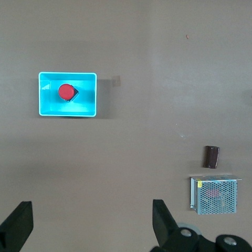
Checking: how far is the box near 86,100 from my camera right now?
57 centimeters
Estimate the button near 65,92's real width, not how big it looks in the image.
4 centimeters
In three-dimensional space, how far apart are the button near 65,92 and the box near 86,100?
9 centimeters
